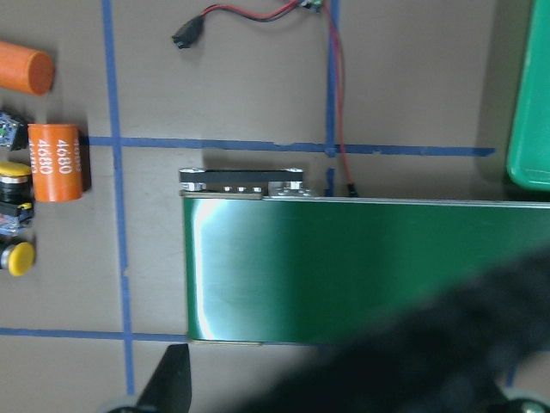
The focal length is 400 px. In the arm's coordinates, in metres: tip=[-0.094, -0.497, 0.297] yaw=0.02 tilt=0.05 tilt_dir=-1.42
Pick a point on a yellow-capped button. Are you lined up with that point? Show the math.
Yellow-capped button: at (21, 255)
Going straight down, the gripper lands at: (290, 229)
Offset right in the image ~ -0.303 m
Offset up in the image ~ -0.037 m
Image right, in the arm's axes = (cos(yaw), sin(yaw)) = (cos(0.02), sin(0.02)) = (1.000, 0.020)
Image up, in the arm's axes = (-sin(yaw), cos(yaw)) = (-0.020, 1.000)
Move = offset right * image right + offset up * image up = -0.303 * (1.000, 0.020) + (-0.037) * (-0.020, 1.000) = (-0.302, -0.043) m
Goal = tip + move = (-0.094, -0.497) + (-0.302, -0.043) = (-0.396, -0.540) m
Distance to move = sqrt((-0.302)**2 + (-0.043)**2) = 0.305 m
Lined up (within 0.02 m)? 0.305 >= 0.02, so no
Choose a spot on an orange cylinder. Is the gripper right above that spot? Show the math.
Orange cylinder: at (54, 145)
Going straight down, the gripper lands at: (290, 229)
Offset right in the image ~ -0.237 m
Offset up in the image ~ 0.085 m
Image right, in the arm's axes = (cos(yaw), sin(yaw)) = (cos(0.02), sin(0.02)) = (1.000, 0.020)
Image up, in the arm's axes = (-sin(yaw), cos(yaw)) = (-0.020, 1.000)
Move = offset right * image right + offset up * image up = -0.237 * (1.000, 0.020) + 0.085 * (-0.020, 1.000) = (-0.239, 0.080) m
Goal = tip + move = (-0.094, -0.497) + (-0.239, 0.080) = (-0.333, -0.417) m
Distance to move = sqrt((-0.239)**2 + 0.080**2) = 0.252 m
Lined up (within 0.02 m)? 0.252 >= 0.02, so no
